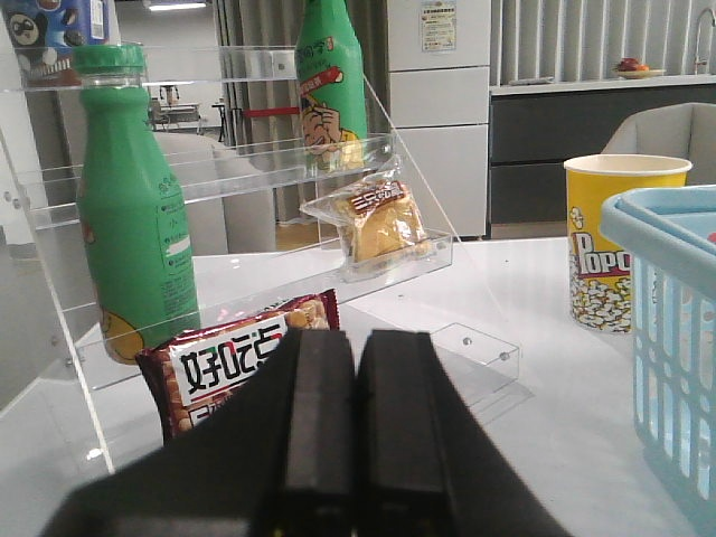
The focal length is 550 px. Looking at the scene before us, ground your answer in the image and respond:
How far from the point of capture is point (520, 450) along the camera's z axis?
422mm

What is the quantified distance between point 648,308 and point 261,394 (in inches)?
13.51

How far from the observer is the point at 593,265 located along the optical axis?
580mm

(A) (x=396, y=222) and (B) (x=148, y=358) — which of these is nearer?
(B) (x=148, y=358)

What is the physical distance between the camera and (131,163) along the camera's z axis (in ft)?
1.137

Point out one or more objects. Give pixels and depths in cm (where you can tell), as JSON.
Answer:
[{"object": "bread", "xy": [380, 218], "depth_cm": 50.1}, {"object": "red snack packet", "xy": [241, 358], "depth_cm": 35.7}, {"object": "yellow popcorn cup", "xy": [595, 216]}]

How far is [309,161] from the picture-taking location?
1.643 feet

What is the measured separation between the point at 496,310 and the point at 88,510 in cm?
64.2

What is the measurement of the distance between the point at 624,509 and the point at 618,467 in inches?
1.66

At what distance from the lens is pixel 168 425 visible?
33.4cm

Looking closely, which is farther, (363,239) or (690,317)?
(363,239)

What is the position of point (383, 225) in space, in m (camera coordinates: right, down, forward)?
(0.022, -0.017, 0.504)

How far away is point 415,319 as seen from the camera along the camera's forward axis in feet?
2.162

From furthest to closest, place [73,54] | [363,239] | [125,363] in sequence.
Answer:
[363,239] > [125,363] > [73,54]

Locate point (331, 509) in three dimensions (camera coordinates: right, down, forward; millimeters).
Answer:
(-4, 35, 72)

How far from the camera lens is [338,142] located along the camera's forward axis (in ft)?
1.723

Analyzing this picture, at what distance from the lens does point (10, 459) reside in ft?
1.459

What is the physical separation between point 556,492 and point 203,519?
377mm
